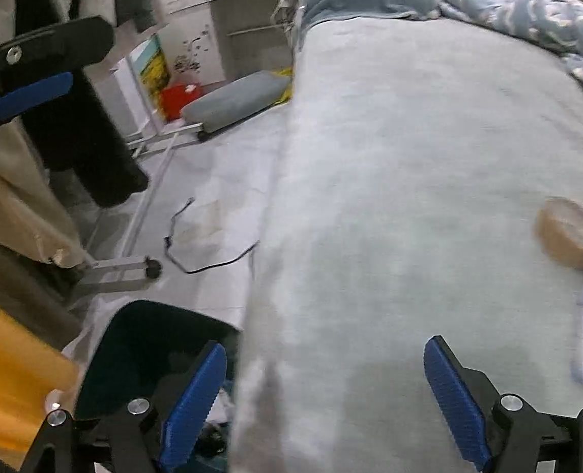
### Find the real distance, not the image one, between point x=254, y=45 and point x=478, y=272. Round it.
178 centimeters

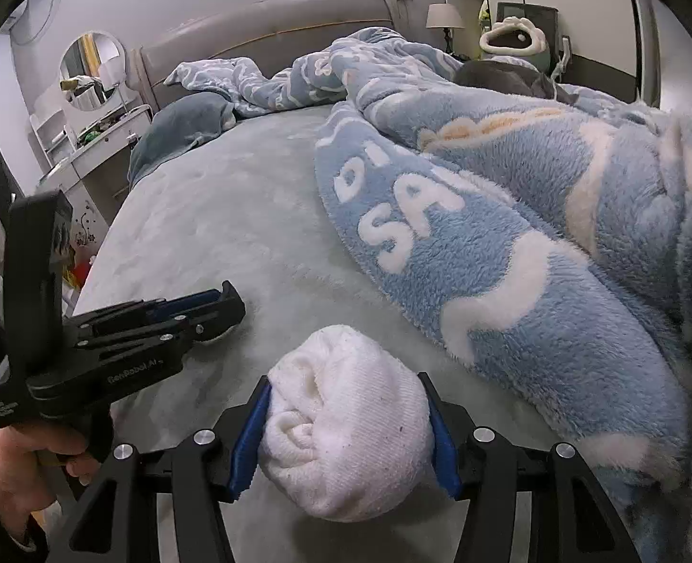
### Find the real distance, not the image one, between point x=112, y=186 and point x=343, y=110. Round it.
168 centimeters

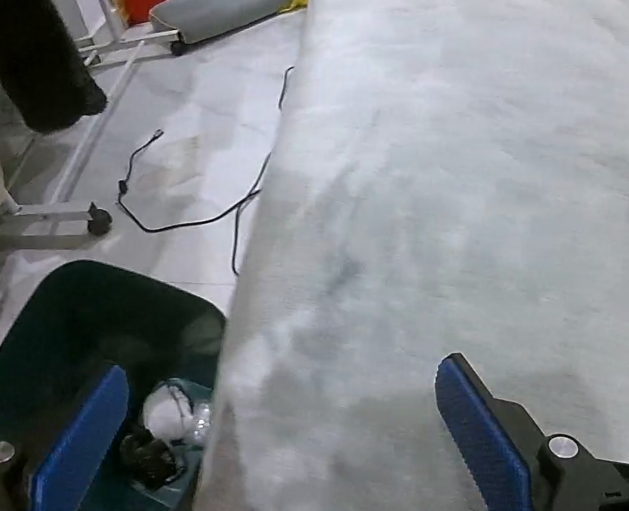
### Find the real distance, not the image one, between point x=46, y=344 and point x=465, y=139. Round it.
41 centimeters

